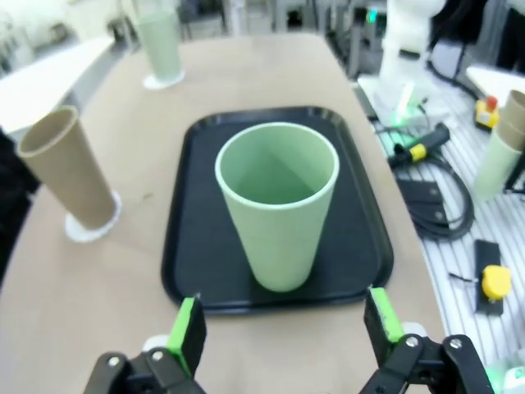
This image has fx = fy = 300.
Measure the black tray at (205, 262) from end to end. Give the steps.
Actual size ≈ 26.3 cm
Opposite edges: (169, 220), (374, 198)
Size in pixels = √((374 - 169)² + (220 - 198)²) = 206 px
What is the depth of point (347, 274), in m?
0.315
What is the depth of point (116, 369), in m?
0.078
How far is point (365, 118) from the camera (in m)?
0.486
